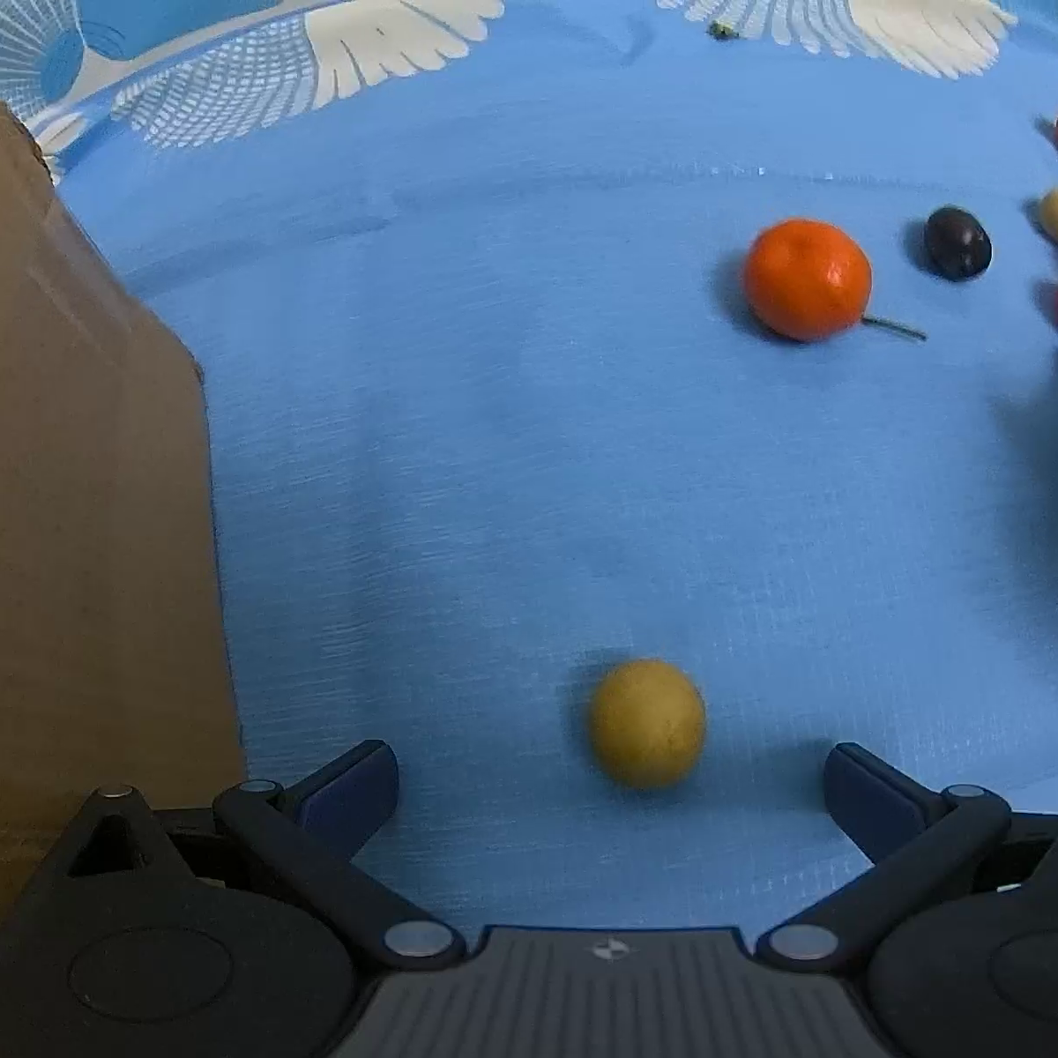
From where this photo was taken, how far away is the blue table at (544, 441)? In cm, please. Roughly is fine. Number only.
18
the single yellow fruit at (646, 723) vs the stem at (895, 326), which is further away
stem
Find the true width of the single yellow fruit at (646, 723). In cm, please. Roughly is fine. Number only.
3
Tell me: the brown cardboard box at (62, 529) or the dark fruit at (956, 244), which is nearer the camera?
brown cardboard box
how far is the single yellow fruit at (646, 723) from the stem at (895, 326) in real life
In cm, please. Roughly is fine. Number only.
15
